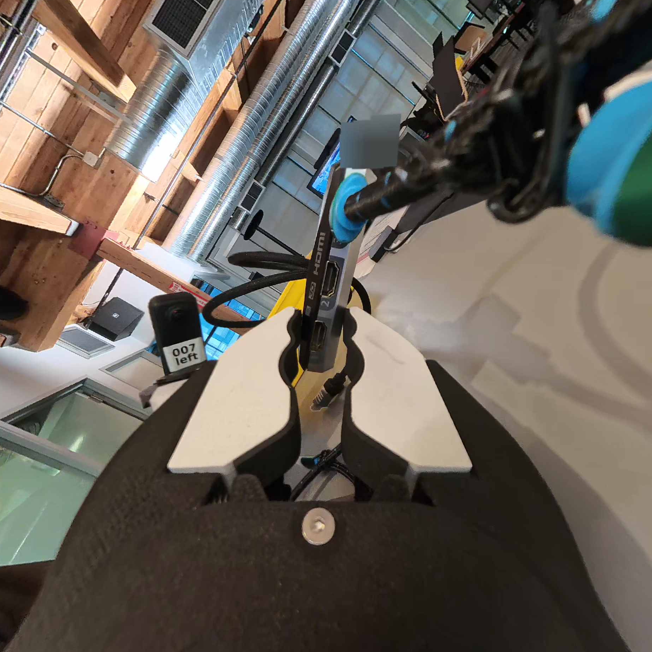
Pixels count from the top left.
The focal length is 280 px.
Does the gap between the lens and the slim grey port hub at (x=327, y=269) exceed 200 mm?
no
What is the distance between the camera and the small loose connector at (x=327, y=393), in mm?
Close to 316 mm.
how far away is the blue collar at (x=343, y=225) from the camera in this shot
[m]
The blue collar at (x=343, y=225) sits about 0.101 m away.
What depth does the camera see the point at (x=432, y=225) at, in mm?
Depth: 360 mm.
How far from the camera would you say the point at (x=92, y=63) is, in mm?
Roughly 2026 mm.
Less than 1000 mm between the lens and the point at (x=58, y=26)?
no
